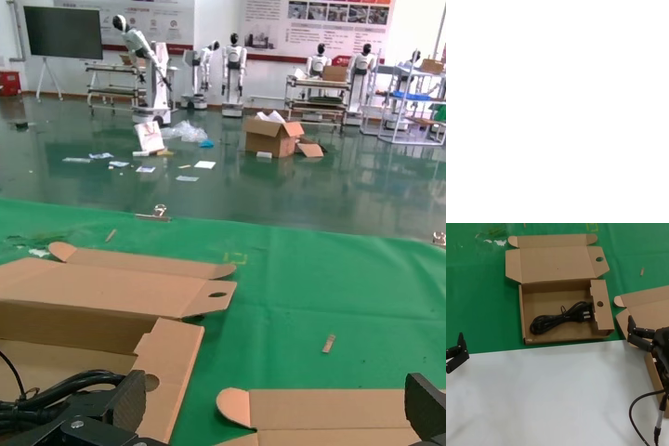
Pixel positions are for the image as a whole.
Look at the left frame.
d_depth(the spot at pixel (68, 79), the holed partition seen at (169, 353)) (feet): 18.7
camera range to the spot at pixel (285, 399) (feet): 1.2
the plain lid seen at (345, 409) distance from lens (feet): 1.1
which farther the spot at pixel (229, 196) or the spot at pixel (9, 157): spot at pixel (9, 157)
the spot at pixel (77, 299) distance to camera (feet): 1.4
the spot at pixel (77, 299) distance from the holed partition seen at (169, 353) (feet): 0.5
closer to viewer the spot at pixel (195, 174) vs the spot at pixel (155, 200): spot at pixel (155, 200)
distance between the plain lid seen at (345, 409) and the spot at pixel (155, 200) (feet): 8.7
